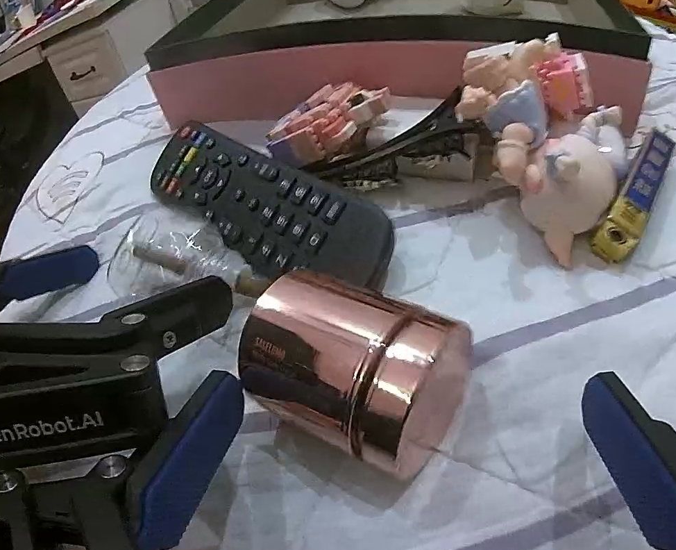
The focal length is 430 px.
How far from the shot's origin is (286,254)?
155 mm

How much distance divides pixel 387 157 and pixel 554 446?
0.127 m

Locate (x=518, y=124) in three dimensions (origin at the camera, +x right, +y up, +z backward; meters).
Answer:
(0.062, 0.053, -0.134)

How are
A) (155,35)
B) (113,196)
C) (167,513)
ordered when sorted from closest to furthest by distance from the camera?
1. (167,513)
2. (113,196)
3. (155,35)

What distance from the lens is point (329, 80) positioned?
20.5 cm

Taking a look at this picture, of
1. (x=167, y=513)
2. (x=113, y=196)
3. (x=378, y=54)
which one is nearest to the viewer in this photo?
(x=167, y=513)

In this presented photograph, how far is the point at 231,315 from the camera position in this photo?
156 mm

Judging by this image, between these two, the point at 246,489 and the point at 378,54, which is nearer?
the point at 246,489

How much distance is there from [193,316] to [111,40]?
3.427ft

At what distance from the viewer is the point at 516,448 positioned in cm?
10.9

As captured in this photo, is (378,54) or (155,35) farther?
(155,35)

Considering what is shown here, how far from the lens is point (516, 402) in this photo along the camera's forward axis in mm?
117

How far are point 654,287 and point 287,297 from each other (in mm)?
130

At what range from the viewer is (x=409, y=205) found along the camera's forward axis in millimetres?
176

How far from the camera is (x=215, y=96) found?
9.05 inches

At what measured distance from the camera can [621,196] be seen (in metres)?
0.134

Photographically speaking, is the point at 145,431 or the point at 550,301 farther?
the point at 550,301

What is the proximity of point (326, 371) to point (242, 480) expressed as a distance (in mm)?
54

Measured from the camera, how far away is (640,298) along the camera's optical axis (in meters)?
0.126

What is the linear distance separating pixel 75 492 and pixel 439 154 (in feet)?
0.539

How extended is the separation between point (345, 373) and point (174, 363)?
0.085 m

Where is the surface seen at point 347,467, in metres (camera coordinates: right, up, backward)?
(0.001, -0.056, -0.117)

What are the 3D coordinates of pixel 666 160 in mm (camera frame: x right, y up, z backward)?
(144, 51, -144)
